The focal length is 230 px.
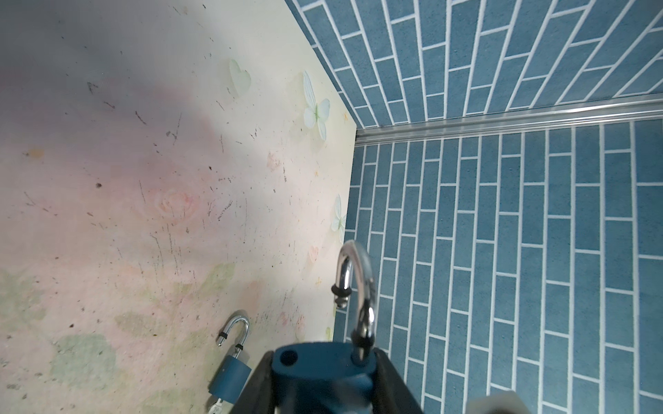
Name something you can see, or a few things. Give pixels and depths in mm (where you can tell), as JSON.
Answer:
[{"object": "blue padlock", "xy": [315, 373], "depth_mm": 76}, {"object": "chrome shackle", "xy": [362, 286]}]

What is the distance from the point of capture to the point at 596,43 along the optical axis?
34.9cm

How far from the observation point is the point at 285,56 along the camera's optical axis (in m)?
0.345

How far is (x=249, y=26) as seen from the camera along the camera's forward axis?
0.283m

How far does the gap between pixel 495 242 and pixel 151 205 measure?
61.8 cm

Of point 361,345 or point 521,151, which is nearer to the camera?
point 361,345

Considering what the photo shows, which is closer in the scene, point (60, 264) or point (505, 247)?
point (60, 264)

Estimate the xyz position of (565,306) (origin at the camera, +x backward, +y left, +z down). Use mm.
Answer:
(-449, -473, 145)

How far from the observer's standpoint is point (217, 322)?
268 mm

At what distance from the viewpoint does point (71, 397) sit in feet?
0.531

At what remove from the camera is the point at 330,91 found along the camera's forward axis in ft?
1.563

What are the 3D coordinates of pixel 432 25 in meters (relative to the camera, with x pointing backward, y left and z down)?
(-0.351, -0.166, -0.284)

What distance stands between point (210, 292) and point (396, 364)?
504 millimetres

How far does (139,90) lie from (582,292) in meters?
0.725

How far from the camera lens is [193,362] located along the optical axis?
24.5 cm

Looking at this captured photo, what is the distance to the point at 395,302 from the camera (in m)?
0.590

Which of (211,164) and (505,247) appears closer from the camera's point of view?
(211,164)

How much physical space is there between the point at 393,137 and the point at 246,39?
1.503ft
